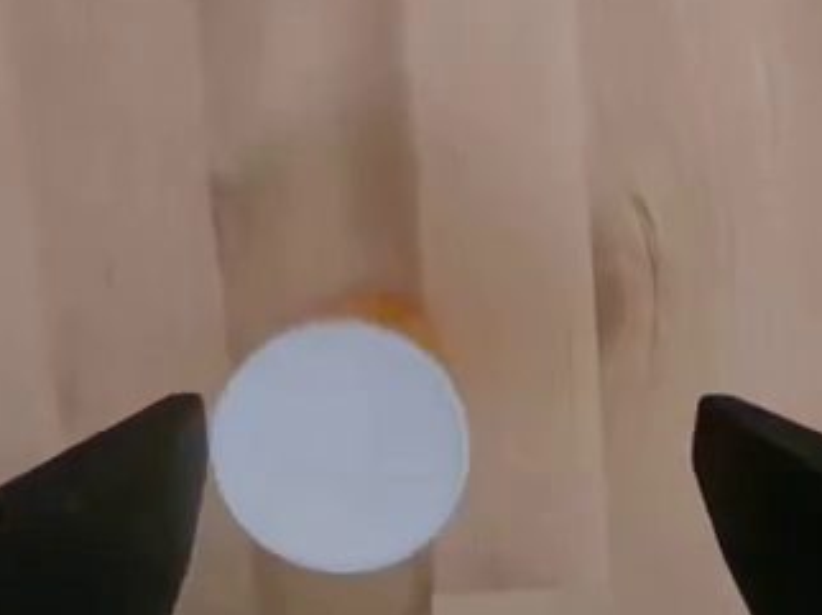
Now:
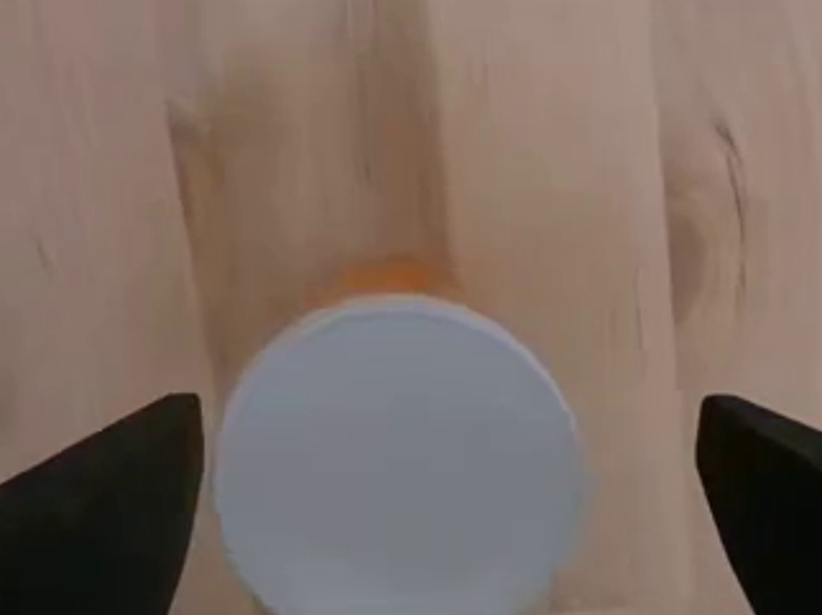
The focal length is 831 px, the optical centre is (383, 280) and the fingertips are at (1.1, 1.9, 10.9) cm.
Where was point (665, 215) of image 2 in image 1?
[592, 271]
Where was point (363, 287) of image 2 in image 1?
[334, 314]
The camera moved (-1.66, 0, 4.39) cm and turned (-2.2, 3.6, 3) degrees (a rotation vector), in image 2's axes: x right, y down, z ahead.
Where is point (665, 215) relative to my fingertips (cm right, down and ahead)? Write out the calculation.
Match in image 1: (592, 271)
Lens distortion: small
With the camera's turn undone = (592, 271) rotated by (2.2, -3.6, -3) degrees = (536, 230)
Parallax in x = 536 - 665 = -129 px
Pixels from centre = 536 - 383 = 153 px
Depth = (focal length * move right - pixels from centre * move ahead) / parallax = (831 * (-1.66) - 153 * 4.39) / (-129) = (-1379.46 - 671.67) / (-129) = -2051.13 / (-129) = 15.9 cm
Right of the camera = (x - centre x) * depth / focal length = (665 - 383) * 15.9 / 831 = 5.4 cm
Down from the camera = (y - centre y) * depth / focal length = (215 - 280) * 15.9 / 831 = -1.2 cm
Offset = (right, down, depth) - fingertips = (5.4, -1.2, 15.9) - (1.1, 1.9, 10.9) = (4.3, -3.1, 5.0) cm
Between the fingers? no
